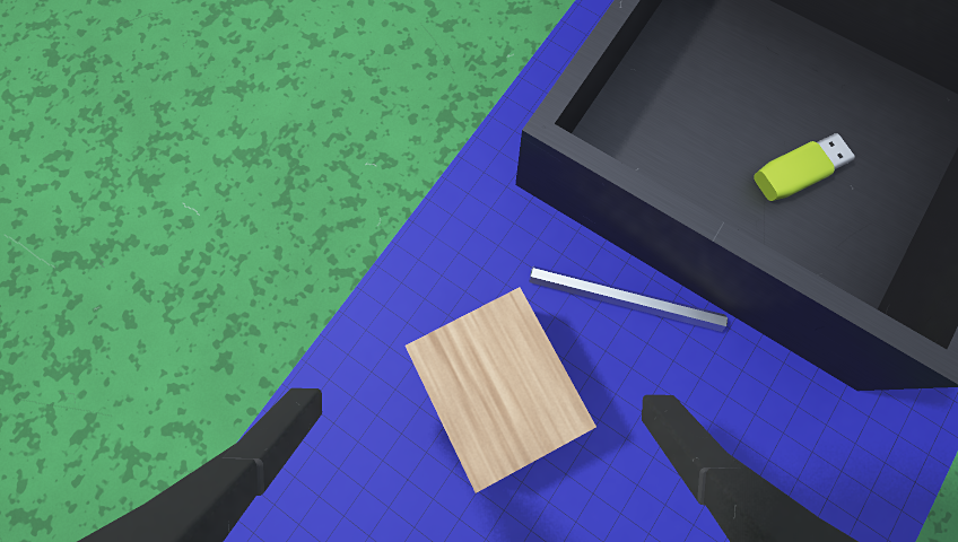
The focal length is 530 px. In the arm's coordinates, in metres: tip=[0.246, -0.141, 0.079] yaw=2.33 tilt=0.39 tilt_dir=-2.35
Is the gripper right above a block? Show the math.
Block: at (499, 388)
Spot straight below the gripper: (482, 404)
Error right in the image ≈ 0.005 m
Error up in the image ≈ 0.005 m
Image right, in the arm's axes = (cos(yaw), sin(yaw)) = (cos(2.33), sin(2.33)) = (-0.688, 0.725)
Image up, in the arm's axes = (-sin(yaw), cos(yaw)) = (-0.725, -0.688)
Move = error right · image right + error up · image up = 0.005 · (-0.688, 0.725) + 0.005 · (-0.725, -0.688) = (-0.007, 0.000) m
Target = tip + move = (0.246, -0.141) + (-0.007, 0.000) = (0.239, -0.141) m
Distance to move = √((-0.007)² + 0.000²) = 0.007 m
Lined up (within 0.02 m)? 0.007 < 0.02, so yes
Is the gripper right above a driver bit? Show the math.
Driver bit: at (628, 298)
Spot straight below the gripper: (482, 404)
Error right in the image ≈ 0.055 m
Error up in the image ≈ 0.040 m
Image right, in the arm's axes = (cos(yaw), sin(yaw)) = (cos(2.33), sin(2.33)) = (-0.688, 0.725)
Image up, in the arm's axes = (-sin(yaw), cos(yaw)) = (-0.725, -0.688)
Move = error right · image right + error up · image up = 0.055 · (-0.688, 0.725) + 0.040 · (-0.725, -0.688) = (-0.067, 0.012) m
Target = tip + move = (0.246, -0.141) + (-0.067, 0.012) = (0.179, -0.129) m
Distance to move = √((-0.067)² + 0.012²) = 0.068 m
Lined up (within 0.02 m)? 0.068 ≥ 0.02, so no
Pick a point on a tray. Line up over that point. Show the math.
Tray: at (746, 112)
Spot straight below the gripper: (482, 404)
Error right in the image ≈ 0.109 m
Error up in the image ≈ 0.123 m
Image right, in the arm's axes = (cos(yaw), sin(yaw)) = (cos(2.33), sin(2.33)) = (-0.688, 0.725)
Image up, in the arm's axes = (-sin(yaw), cos(yaw)) = (-0.725, -0.688)
Move = error right · image right + error up · image up = 0.109 · (-0.688, 0.725) + 0.123 · (-0.725, -0.688) = (-0.164, -0.006) m
Target = tip + move = (0.246, -0.141) + (-0.164, -0.006) = (0.082, -0.147) m
Distance to move = √((-0.164)² + (-0.006)²) = 0.164 m
Lined up before moving (within 0.02 m)? 0.164 ≥ 0.02, so no
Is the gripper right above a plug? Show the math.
Plug: at (802, 167)
Spot straight below the gripper: (482, 404)
Error right in the image ≈ 0.124 m
Error up in the image ≈ 0.093 m
Image right, in the arm's axes = (cos(yaw), sin(yaw)) = (cos(2.33), sin(2.33)) = (-0.688, 0.725)
Image up, in the arm's axes = (-sin(yaw), cos(yaw)) = (-0.725, -0.688)
Move = error right · image right + error up · image up = 0.124 · (-0.688, 0.725) + 0.093 · (-0.725, -0.688) = (-0.153, 0.026) m
Target = tip + move = (0.246, -0.141) + (-0.153, 0.026) = (0.093, -0.115) m
Distance to move = √((-0.153)² + 0.026²) = 0.155 m
Lined up (within 0.02 m)? 0.155 ≥ 0.02, so no
